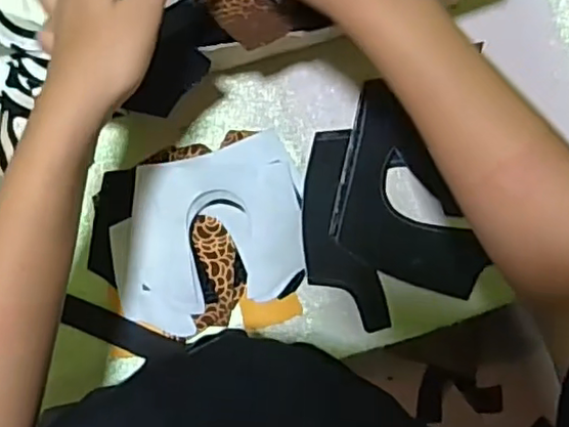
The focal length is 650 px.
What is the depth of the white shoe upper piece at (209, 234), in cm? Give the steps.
Opposite edges: (91, 238), (303, 237)
Physical size ≈ 18.0 cm
Size in pixels = sqrt((303 - 91)^2 + (238 - 237)^2) = 212 px
Depth = focal length * physical size / size in pixels = 650 * 18.0 / 212 = 55.2 cm
